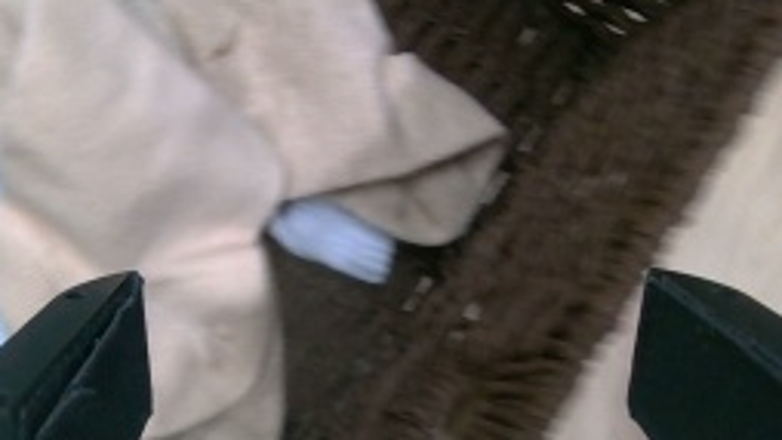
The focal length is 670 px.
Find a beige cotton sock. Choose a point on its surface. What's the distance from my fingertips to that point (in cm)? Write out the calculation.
Where the fingertips would meet: at (387, 306), depth ≈ 11.2 cm
Beige cotton sock: at (137, 167), depth ≈ 17.7 cm
Forward = object depth − fingertip depth = 17.7 − 11.2 = 6.5 cm
Right of the fingertips ≈ -6.0 cm
Down from the fingertips ≈ -3.3 cm
Straight-line distance = √(forward² + right² + down²) = √(6.5² + (-6.0)² + (-3.3)²) = 9.4 cm
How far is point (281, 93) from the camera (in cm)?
21.6
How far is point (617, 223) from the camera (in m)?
0.145
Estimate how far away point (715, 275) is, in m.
0.262
